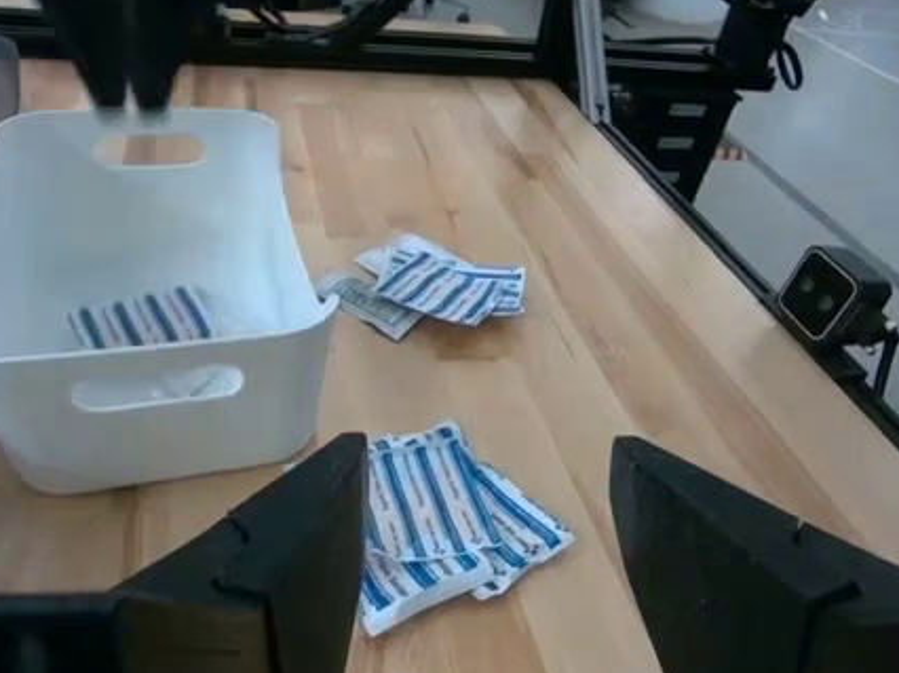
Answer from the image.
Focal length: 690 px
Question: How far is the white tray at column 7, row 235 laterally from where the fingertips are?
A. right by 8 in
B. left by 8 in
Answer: B.

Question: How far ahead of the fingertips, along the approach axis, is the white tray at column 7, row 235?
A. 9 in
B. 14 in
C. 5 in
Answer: A.

